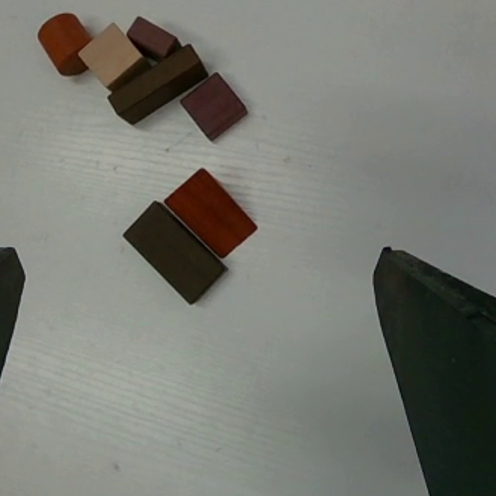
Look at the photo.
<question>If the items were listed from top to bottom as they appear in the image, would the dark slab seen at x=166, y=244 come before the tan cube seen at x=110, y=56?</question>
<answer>no</answer>
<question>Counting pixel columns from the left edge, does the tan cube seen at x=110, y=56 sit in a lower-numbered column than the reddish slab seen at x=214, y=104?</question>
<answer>yes</answer>
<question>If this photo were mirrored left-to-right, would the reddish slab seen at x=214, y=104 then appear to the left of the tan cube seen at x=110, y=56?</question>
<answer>yes</answer>
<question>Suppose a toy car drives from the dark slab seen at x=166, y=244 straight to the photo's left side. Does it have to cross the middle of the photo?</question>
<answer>no</answer>
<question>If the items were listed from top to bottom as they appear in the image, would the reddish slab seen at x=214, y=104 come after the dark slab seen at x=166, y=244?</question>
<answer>no</answer>
